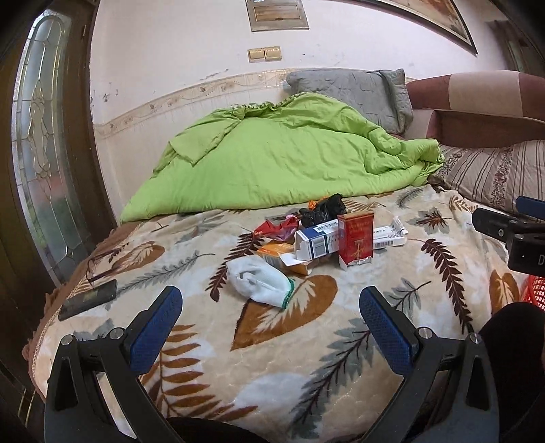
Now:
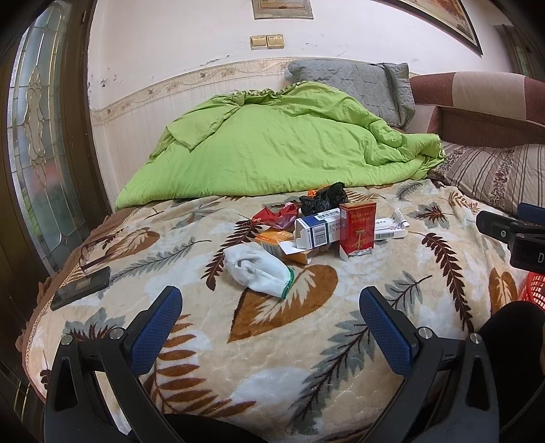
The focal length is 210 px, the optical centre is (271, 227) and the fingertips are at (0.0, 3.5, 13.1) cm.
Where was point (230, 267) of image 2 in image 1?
[232, 279]
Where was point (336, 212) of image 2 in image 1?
[334, 223]
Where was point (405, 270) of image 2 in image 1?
[403, 277]
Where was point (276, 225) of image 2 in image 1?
[277, 237]
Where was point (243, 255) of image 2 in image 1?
[245, 267]
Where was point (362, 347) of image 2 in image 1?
[360, 353]
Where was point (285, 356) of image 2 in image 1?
[285, 363]
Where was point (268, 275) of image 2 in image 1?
[270, 286]
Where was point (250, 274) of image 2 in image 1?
[252, 286]
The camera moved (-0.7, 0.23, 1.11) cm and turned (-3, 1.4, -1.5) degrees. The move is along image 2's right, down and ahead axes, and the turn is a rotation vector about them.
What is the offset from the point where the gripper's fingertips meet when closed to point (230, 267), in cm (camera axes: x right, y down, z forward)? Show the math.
Match in image 1: (232, 279)
Lens distortion: small
With the camera's turn undone = (232, 279) rotated by (3, -1.4, 1.5) degrees = (226, 267)
Shift in x = 226 − 230 = -4 px, too small to triangulate
Estimated depth ≈ 26.1 cm
Right of the camera ≈ -5.3 cm
Down from the camera ≈ 5.1 cm
Offset = (right, down, depth) − fingertips = (-5.3, 5.1, 26.1) − (0.0, 3.5, 13.1) = (-5.3, 1.6, 13.0) cm
Between the fingers? no
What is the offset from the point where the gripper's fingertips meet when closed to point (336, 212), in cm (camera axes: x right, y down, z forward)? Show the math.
Match in image 1: (334, 223)
Lens distortion: small
With the camera's turn undone = (334, 223) rotated by (3, -1.4, 1.5) degrees = (329, 214)
Shift in x = 329 − 336 = -7 px, too small to triangulate
Estimated depth ≈ 32.1 cm
Right of the camera ≈ 10.2 cm
Down from the camera ≈ -2.4 cm
Offset = (right, down, depth) − fingertips = (10.2, -2.4, 32.1) − (0.0, 3.5, 13.1) = (10.2, -5.9, 19.0) cm
Between the fingers? no
